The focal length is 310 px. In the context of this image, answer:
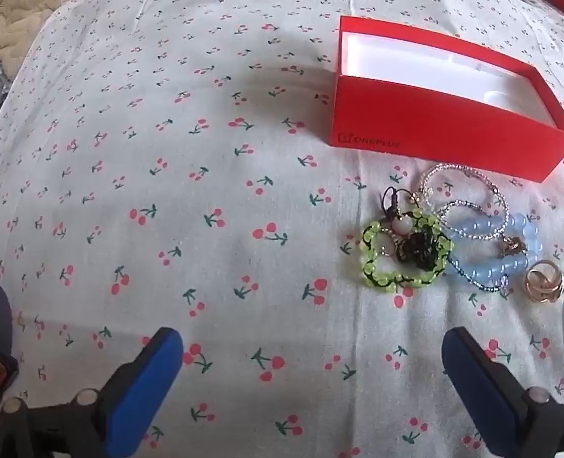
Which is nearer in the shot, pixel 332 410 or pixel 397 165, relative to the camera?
pixel 332 410

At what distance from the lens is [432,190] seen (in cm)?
17.7

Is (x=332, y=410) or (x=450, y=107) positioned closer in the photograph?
(x=332, y=410)

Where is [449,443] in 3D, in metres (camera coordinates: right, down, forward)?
(0.077, 0.101, 0.103)

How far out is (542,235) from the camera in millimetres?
158

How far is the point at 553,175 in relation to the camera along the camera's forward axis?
0.594ft

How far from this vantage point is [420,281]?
0.147 m

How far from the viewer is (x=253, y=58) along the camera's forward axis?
0.249 meters

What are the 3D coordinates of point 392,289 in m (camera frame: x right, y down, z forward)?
(0.056, 0.030, 0.147)

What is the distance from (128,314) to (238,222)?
8.1 centimetres

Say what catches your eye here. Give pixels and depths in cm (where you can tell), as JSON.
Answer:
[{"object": "green stone", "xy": [369, 269], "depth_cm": 14.9}, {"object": "blue bead bracelet", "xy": [509, 260]}, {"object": "green bead bracelet", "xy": [399, 255]}, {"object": "open red box", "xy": [439, 128], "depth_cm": 16.6}]

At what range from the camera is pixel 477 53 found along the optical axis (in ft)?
0.608

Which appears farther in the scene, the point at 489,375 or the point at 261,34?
the point at 261,34

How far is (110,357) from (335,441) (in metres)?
0.122

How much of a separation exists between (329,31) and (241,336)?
0.287m

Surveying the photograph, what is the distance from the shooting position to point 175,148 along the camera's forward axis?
0.650 ft

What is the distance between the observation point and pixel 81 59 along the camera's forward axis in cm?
32.0

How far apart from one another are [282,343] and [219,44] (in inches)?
10.98
